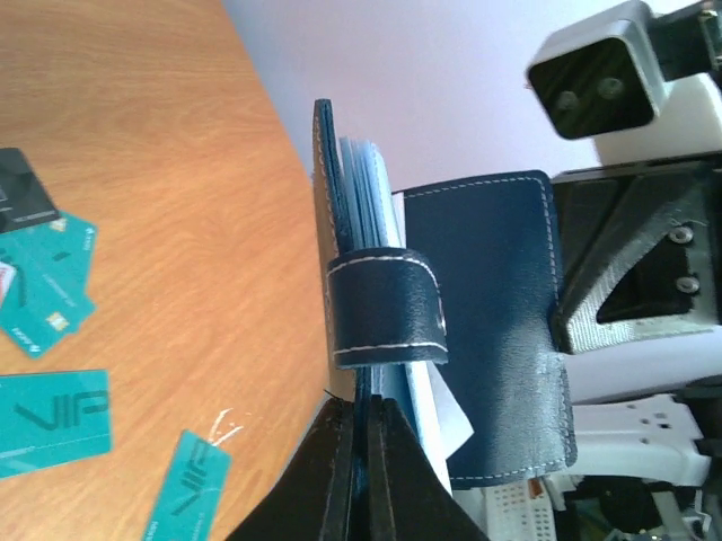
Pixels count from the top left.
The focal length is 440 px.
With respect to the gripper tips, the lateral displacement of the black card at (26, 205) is 22.1 centimeters to the left.
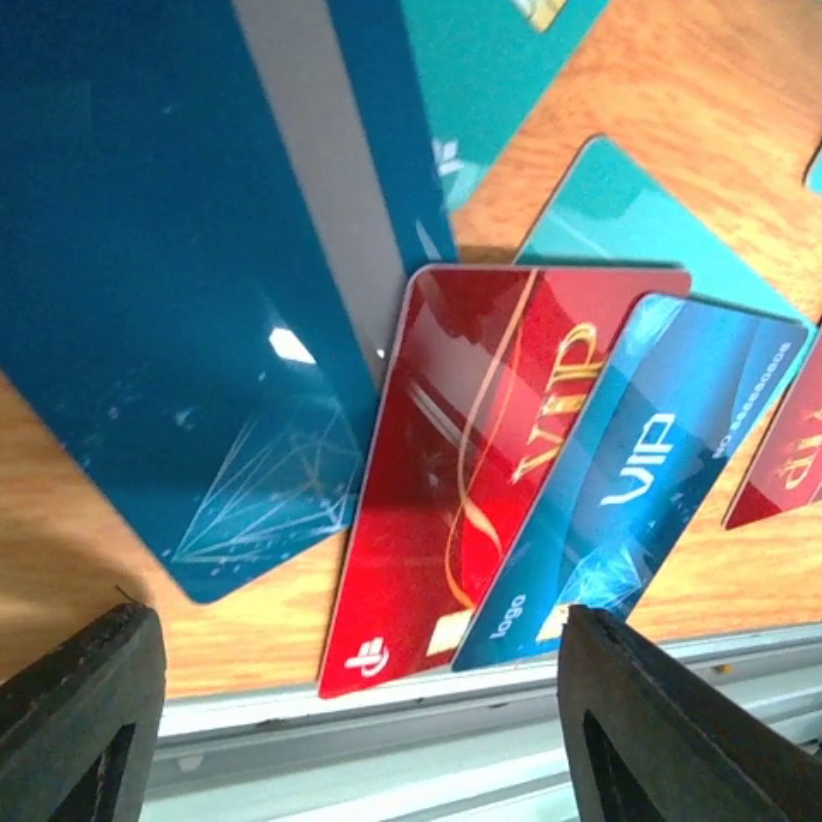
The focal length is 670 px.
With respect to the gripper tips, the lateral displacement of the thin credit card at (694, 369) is 6.2 centimeters to the right.
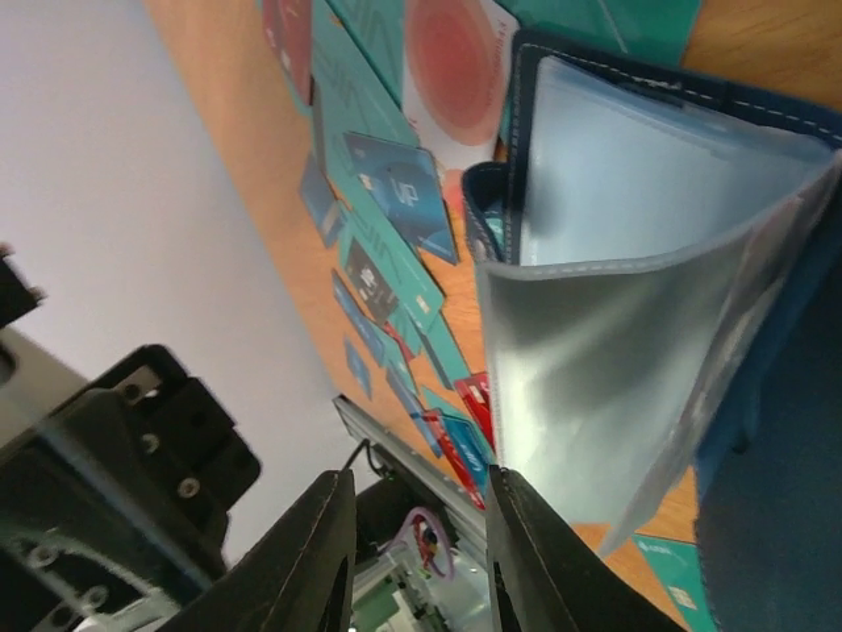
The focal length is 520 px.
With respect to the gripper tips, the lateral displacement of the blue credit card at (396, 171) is 1.2 centimeters to the left.
